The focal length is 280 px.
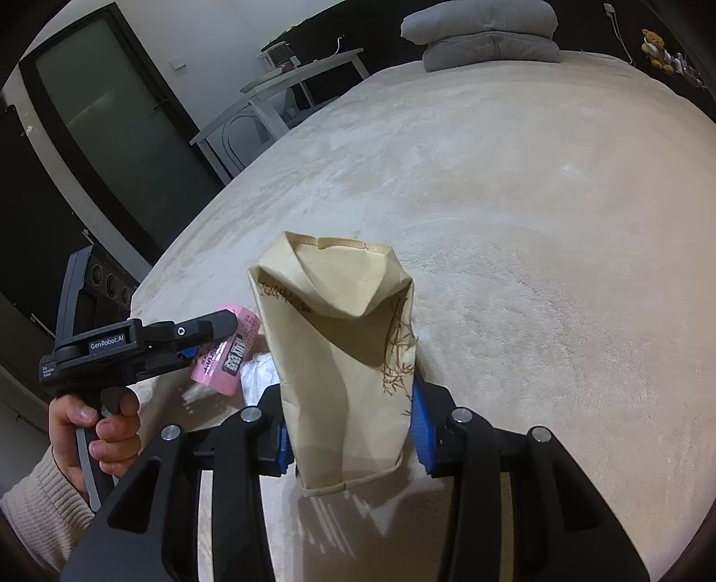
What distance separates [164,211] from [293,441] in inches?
59.45

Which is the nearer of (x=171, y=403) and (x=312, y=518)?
(x=312, y=518)

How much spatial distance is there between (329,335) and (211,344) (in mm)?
121

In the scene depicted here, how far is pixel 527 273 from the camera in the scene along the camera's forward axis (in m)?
0.147

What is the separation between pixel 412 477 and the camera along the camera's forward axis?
0.362 ft

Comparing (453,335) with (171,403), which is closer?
(453,335)

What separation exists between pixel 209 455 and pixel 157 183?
152.9cm

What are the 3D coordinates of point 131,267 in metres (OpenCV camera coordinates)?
(-1.016, -0.130, 0.940)

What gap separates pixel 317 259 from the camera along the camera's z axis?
9.6 centimetres

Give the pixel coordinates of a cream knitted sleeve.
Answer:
(40, 506)

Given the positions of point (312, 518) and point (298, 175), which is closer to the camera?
point (312, 518)

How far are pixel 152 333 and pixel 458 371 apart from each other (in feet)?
0.601

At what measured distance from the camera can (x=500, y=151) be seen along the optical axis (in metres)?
0.236

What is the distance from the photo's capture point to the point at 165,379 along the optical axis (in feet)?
0.787

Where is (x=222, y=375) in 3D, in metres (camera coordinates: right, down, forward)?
(-0.090, 0.054, 0.166)

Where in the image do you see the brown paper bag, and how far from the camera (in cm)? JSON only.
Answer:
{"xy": [349, 358], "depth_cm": 9.9}

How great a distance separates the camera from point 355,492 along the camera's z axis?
0.116m

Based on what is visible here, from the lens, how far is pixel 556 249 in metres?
0.146

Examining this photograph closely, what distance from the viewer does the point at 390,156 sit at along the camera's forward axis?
324mm
